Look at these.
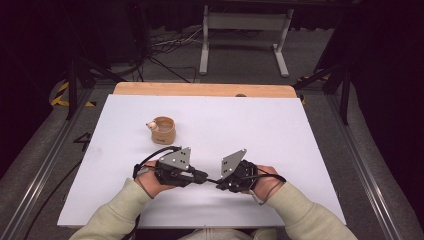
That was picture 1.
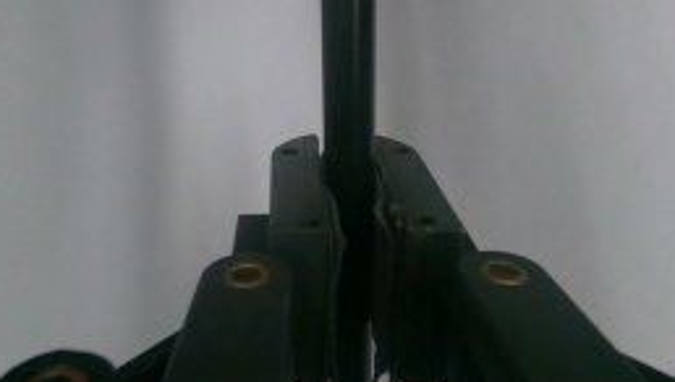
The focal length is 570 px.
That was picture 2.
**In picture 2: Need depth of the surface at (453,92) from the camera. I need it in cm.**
16.6cm.

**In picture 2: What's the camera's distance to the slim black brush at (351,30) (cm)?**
7.9cm.

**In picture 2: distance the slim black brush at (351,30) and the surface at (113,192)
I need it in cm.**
9.7cm.

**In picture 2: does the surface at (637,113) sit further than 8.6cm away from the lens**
Yes.

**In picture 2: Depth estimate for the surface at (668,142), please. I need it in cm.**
17.1cm.

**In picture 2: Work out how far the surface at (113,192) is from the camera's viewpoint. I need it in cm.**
14.9cm.

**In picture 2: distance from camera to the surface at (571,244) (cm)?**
16.1cm.

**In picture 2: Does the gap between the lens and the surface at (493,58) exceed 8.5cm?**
Yes.

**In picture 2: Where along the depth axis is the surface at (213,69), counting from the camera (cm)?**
15.9cm.

